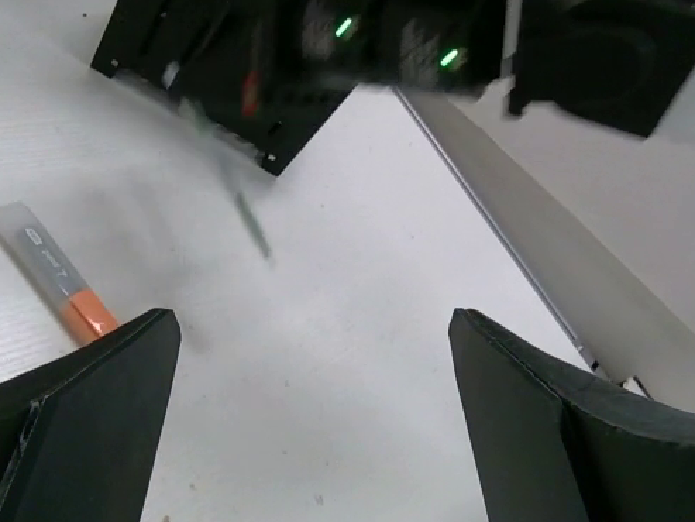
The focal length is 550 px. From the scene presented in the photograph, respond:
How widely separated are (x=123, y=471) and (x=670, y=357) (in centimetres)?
78.8

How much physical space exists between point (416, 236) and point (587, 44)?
1.290 feet

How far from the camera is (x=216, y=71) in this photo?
34.3 cm

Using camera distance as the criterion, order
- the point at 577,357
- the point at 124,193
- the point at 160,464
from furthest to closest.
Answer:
the point at 577,357
the point at 124,193
the point at 160,464

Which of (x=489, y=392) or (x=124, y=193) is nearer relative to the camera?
(x=489, y=392)

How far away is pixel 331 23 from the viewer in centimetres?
28.3

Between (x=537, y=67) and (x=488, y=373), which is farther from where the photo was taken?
(x=537, y=67)

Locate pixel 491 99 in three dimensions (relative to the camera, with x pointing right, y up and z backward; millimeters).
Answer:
(203, 228, -783)

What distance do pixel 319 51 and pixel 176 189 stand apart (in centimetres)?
20.1

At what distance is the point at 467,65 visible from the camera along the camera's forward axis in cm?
26.5

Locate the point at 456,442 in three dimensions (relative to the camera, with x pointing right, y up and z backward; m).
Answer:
(0.095, -0.158, -0.483)

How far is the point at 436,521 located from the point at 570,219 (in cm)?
48.9

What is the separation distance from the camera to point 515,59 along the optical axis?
0.252 metres

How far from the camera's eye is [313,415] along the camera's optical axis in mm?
406

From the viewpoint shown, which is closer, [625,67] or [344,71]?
[625,67]

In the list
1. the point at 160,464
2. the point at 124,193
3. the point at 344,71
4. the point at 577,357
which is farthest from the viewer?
the point at 577,357

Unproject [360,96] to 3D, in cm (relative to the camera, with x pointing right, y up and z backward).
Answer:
(1.6, 21.6, -72.5)

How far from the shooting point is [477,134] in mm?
805

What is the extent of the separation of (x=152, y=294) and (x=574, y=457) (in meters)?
0.344

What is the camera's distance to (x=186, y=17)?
0.424 metres

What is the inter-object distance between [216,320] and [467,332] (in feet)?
0.965

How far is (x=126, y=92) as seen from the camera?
46.4 cm

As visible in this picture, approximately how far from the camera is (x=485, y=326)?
12.4cm
